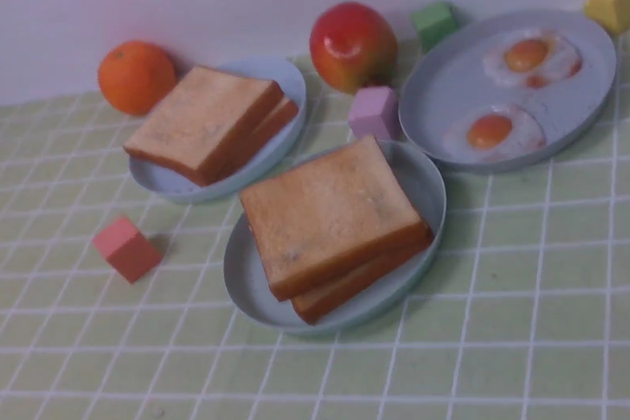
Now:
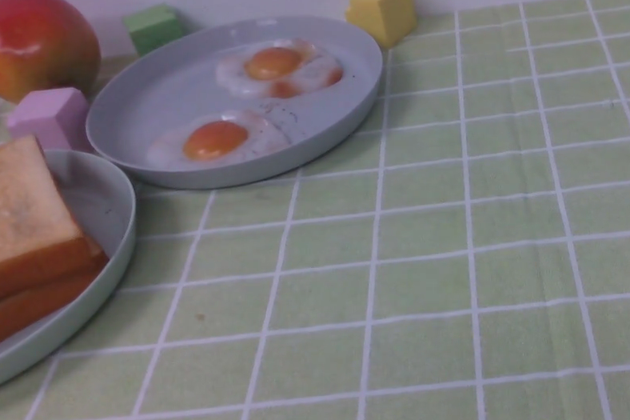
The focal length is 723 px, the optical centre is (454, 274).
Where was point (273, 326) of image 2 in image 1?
[542, 287]
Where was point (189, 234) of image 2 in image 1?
[479, 210]
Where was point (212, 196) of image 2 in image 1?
[490, 178]
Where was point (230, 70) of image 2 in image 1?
[494, 63]
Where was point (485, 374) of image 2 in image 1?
out of view
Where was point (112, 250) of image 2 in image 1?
[436, 227]
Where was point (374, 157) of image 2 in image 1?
[608, 147]
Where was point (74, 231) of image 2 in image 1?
[416, 216]
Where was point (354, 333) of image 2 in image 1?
[599, 297]
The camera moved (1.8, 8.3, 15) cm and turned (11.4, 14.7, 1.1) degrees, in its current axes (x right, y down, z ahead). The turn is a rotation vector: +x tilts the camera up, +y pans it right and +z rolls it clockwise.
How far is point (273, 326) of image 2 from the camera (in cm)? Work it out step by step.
In image 1: (542, 287)
Lens distortion: small
Without the rotation = (542, 287) rotated by (-11.4, -14.7, -1.1) degrees = (356, 434)
Parallax in y = 434 - 326 = 108 px
Pixels from centre = 434 - 274 = 160 px
Depth = (focal length * move down - pixels from centre * move ahead) / parallax = (723 * 8.3 - 160 * 15) / 108 = (6000.9 - 2400) / 108 = 3600.9 / 108 = 33.3 cm
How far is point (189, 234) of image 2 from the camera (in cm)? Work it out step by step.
In image 1: (479, 210)
Lens distortion: small
Without the rotation = (479, 210) rotated by (-11.4, -14.7, -1.1) degrees = (290, 357)
Parallax in y = 357 - 234 = 123 px
Pixels from centre = 357 - 274 = 83 px
Depth = (focal length * move down - pixels from centre * move ahead) / parallax = (723 * 8.3 - 83 * 15) / 123 = (6000.9 - 1245) / 123 = 4755.9 / 123 = 38.7 cm
